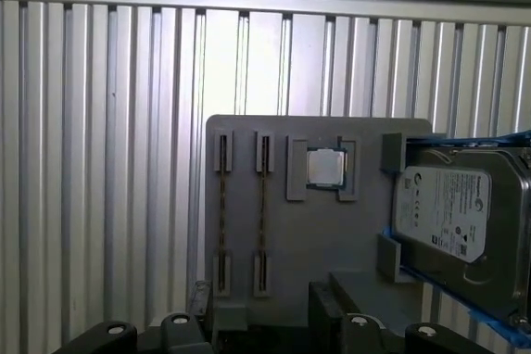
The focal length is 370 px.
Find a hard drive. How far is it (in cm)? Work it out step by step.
Position in the image: (458, 221)
Edges: (461, 140), (461, 299)
Apparent span = 299 − 140 = 159 px
Actual span ≈ 10.5 cm
Distance from the camera = focal length × actual span / apparent span = 370 × 10.5 / 159 = 24.4 cm
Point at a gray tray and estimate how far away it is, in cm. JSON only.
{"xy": [308, 258], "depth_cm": 33.6}
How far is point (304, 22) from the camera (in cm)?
32.8
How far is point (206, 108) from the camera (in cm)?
33.3
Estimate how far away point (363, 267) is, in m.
0.34
